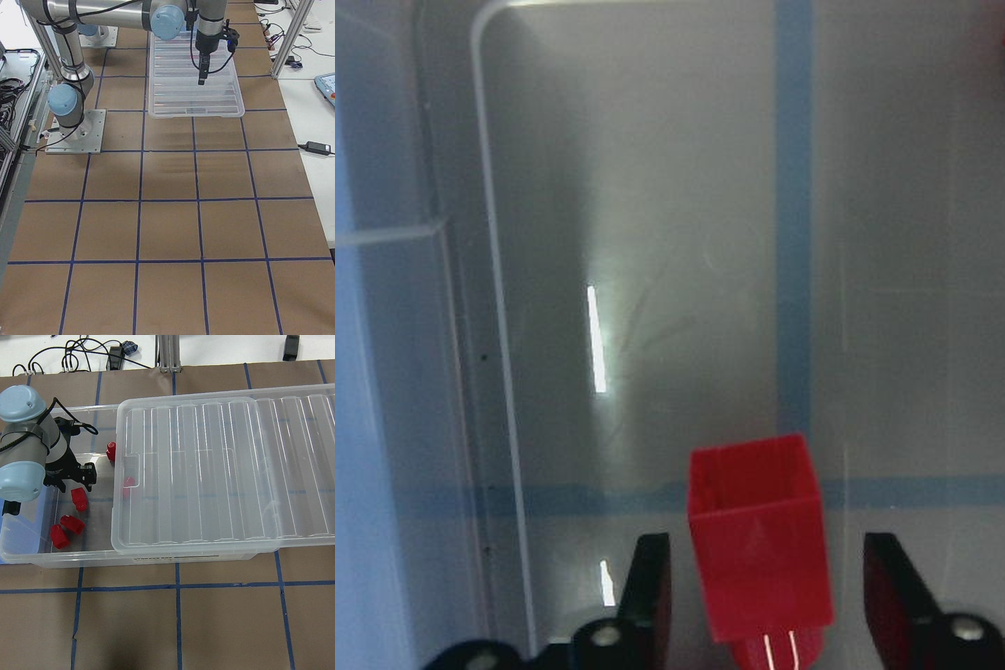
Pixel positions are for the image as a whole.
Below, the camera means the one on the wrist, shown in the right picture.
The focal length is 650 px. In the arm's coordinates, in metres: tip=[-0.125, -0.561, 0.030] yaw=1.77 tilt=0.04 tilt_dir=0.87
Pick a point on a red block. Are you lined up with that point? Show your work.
Red block: pixel (755, 553)
Where the gripper would land: (766, 570)
Gap right in the picture ≈ -0.003 m
Gap up in the picture ≈ 0.009 m
Picture right, in the arm's axes = (cos(yaw), sin(yaw)) = (cos(1.77), sin(1.77)) = (-0.198, 0.980)
Picture up, in the arm's axes = (-sin(yaw), cos(yaw)) = (-0.980, -0.198)
Move = gap right · picture right + gap up · picture up = -0.003 · (-0.198, 0.980) + 0.009 · (-0.980, -0.198) = (-0.008, -0.005) m
New position = tip + move = (-0.125, -0.561) + (-0.008, -0.005) = (-0.133, -0.566) m
Distance to move = √((-0.008)² + (-0.005)²) = 0.009 m
Lined up (within 0.02 m)? 0.009 < 0.02, so yes
